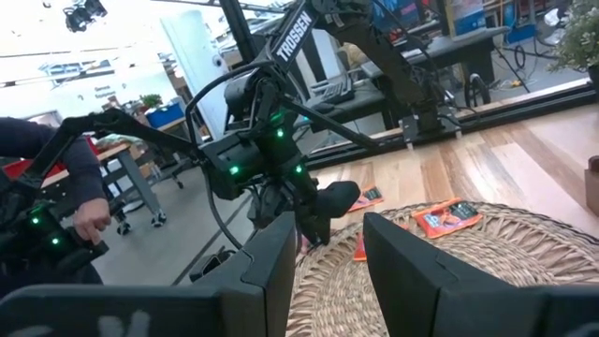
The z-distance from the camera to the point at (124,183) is 343cm.
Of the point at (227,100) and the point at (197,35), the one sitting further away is the point at (197,35).
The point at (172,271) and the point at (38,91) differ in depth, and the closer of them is the point at (172,271).
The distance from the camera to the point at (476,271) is 6cm.
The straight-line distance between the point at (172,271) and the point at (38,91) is 311cm.
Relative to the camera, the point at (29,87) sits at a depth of 361cm.
